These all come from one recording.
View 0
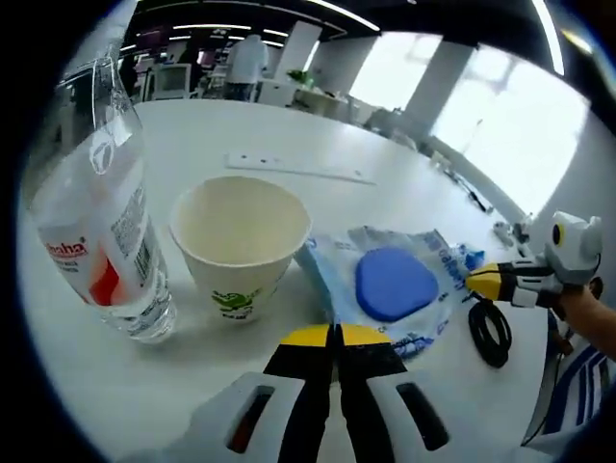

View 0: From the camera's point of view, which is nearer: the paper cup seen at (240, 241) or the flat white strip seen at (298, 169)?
the paper cup
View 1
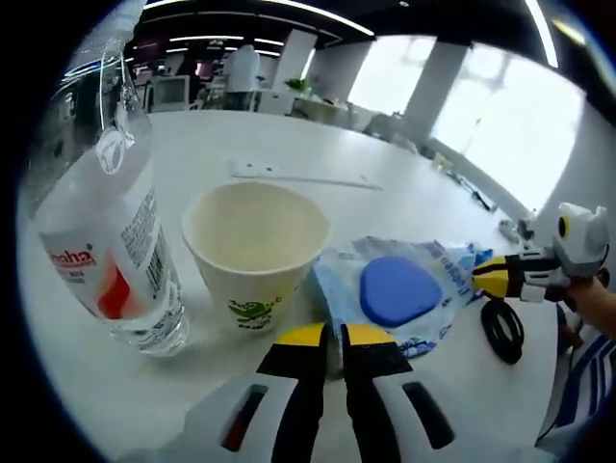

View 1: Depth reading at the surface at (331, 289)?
0.154 m
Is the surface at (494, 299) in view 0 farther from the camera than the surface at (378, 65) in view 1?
no
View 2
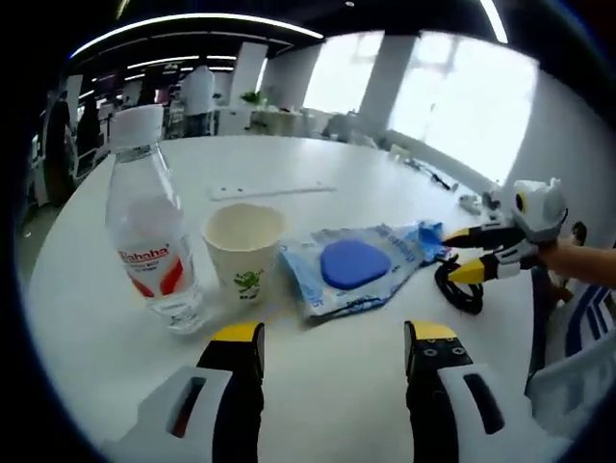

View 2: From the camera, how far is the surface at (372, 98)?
2.484 m
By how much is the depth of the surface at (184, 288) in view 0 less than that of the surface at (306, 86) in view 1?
2.420 m
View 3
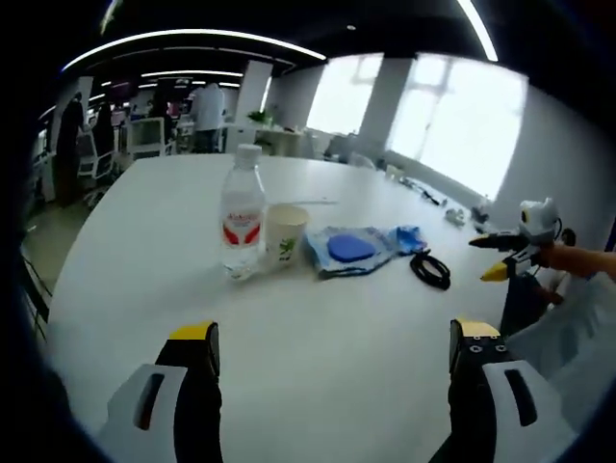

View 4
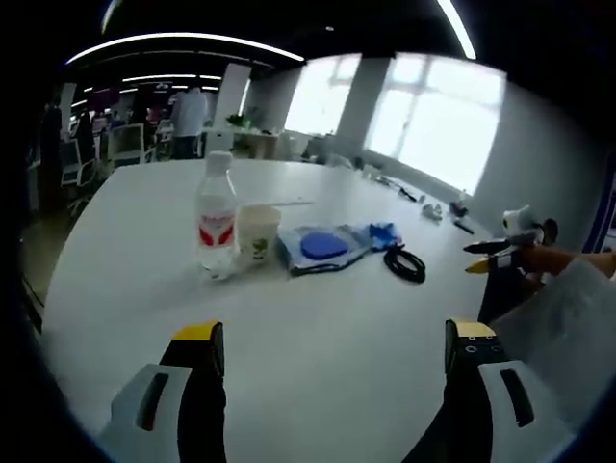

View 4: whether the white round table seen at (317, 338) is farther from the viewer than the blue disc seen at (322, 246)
no
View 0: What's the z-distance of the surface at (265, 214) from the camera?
0.121 m
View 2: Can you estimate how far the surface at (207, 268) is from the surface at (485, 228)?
0.376 m
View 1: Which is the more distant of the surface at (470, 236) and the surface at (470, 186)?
the surface at (470, 186)
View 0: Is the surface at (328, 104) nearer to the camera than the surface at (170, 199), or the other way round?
the surface at (170, 199)
